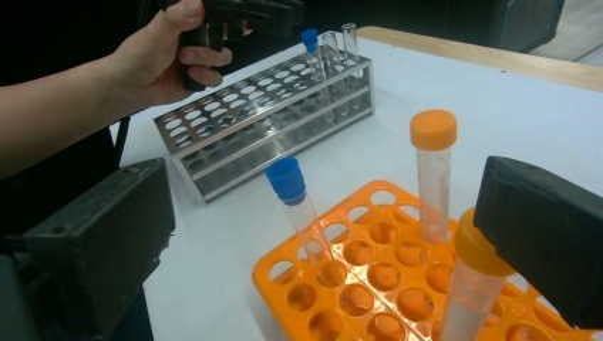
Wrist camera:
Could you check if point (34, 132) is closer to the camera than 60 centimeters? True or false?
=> True.
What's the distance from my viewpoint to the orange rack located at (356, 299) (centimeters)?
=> 17.8 centimeters.
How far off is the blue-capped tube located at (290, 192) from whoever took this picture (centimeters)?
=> 14.4 centimeters.
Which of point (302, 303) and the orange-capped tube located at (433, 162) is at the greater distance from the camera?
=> Point (302, 303).
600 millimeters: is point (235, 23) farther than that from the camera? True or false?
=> False.
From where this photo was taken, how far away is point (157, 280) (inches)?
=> 10.8 inches.
